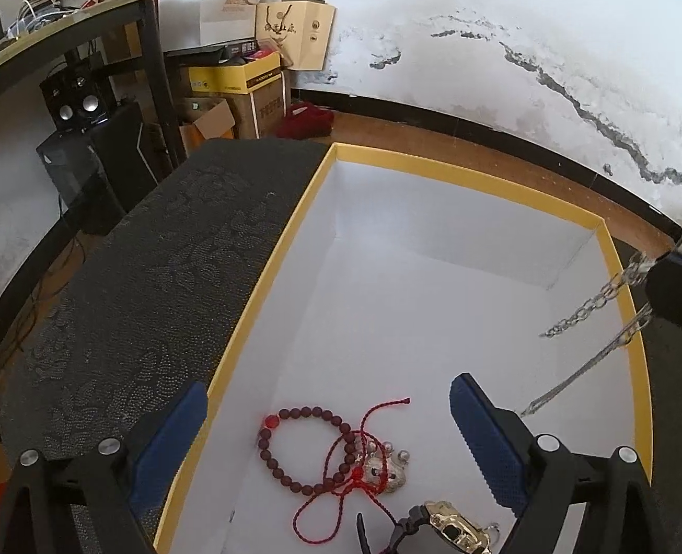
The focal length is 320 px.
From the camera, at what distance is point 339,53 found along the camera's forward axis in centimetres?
123.7

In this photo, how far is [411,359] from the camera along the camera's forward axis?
0.242 m

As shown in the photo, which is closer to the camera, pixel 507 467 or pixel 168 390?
pixel 507 467

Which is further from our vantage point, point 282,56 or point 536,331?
point 282,56

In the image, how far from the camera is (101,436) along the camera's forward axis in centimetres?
18.2

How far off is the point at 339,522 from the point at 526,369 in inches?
7.64

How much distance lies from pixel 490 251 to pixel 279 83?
123.9cm

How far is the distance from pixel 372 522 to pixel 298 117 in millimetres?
1397

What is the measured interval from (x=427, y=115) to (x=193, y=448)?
1.583 meters

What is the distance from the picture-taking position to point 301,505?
172 millimetres

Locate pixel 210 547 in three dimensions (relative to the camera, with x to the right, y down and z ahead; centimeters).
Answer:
(-7.7, 16.3, 12.9)

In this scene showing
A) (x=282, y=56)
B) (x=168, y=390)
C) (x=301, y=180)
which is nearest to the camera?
(x=168, y=390)

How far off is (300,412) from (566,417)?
21.9cm

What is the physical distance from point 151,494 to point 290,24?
1501 mm

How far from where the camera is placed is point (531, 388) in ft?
0.743

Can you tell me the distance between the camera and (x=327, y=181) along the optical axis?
23.4cm

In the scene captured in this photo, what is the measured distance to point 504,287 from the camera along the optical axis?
28.6cm

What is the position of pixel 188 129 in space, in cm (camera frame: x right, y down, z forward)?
(-47.3, -47.0, 85.1)

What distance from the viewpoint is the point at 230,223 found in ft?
1.079

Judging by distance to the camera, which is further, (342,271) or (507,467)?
(342,271)

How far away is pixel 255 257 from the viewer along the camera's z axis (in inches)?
11.89

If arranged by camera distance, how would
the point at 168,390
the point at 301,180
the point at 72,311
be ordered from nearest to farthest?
1. the point at 168,390
2. the point at 72,311
3. the point at 301,180

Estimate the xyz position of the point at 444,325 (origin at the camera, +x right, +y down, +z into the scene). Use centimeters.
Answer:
(8.8, 4.0, 26.1)
